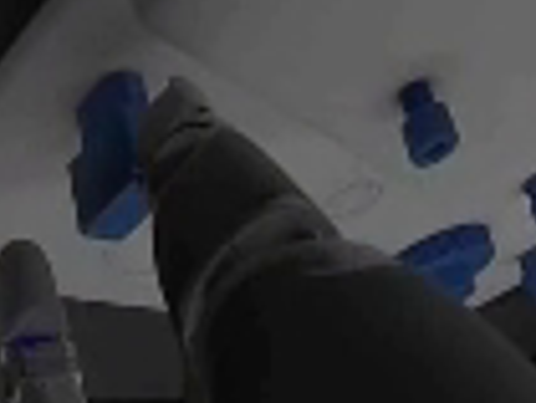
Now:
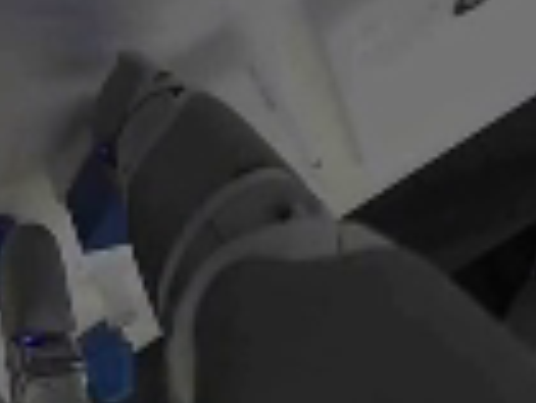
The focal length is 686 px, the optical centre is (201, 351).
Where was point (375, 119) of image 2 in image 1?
out of view
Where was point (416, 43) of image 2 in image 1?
out of view
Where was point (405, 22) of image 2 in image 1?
out of view
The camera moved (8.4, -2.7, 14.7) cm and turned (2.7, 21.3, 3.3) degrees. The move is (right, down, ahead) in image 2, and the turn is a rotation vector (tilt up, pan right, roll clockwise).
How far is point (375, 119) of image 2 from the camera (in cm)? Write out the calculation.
In image 1: out of view, so can't triangulate
Depth by eye ≈ 19.7 cm
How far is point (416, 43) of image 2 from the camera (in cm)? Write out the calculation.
In image 1: out of view, so can't triangulate
Depth by eye ≈ 16.2 cm
